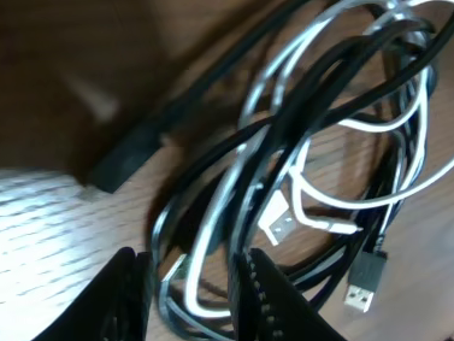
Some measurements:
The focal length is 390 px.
how far left-right is the black USB plug @ (366, 269) relative to the hand
right: 88 millimetres
remaining fingertip advance to the black USB plug @ (366, 269)?
74 millimetres
